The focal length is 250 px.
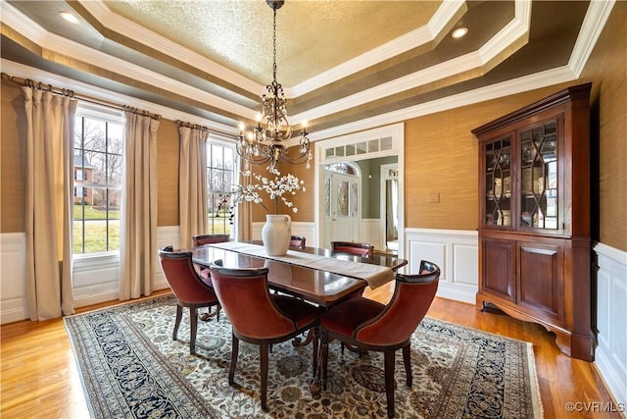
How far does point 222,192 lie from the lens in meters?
4.64

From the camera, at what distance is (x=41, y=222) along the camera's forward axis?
276cm

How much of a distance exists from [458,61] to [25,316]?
5.60 meters

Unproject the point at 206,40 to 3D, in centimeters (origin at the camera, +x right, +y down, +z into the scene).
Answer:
(-122, -192, 287)

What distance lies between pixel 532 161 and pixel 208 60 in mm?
3868

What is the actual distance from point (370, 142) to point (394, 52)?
150 centimetres

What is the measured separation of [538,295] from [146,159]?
4.79m

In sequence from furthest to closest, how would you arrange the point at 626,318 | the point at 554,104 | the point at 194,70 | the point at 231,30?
the point at 194,70
the point at 231,30
the point at 554,104
the point at 626,318

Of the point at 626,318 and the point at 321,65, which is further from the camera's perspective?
the point at 321,65

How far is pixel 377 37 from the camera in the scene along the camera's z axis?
9.09 feet

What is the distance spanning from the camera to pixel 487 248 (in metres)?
2.91

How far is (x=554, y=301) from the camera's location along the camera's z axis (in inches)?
87.7

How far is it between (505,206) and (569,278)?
0.89 metres

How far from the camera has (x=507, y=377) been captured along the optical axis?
71.1 inches

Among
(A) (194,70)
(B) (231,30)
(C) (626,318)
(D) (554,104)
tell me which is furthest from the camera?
(A) (194,70)

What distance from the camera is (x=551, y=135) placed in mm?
2287

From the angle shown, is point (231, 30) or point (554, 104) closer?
point (554, 104)

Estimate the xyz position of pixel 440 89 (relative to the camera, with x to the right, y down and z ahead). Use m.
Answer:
(1.57, -1.48, 3.13)

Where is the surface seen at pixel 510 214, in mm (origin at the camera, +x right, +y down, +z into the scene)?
(2063, 51, 2637)

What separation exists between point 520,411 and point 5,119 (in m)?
5.07

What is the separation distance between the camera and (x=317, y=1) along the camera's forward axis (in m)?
2.30

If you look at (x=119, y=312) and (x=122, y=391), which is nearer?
(x=122, y=391)

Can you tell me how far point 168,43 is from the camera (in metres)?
2.89
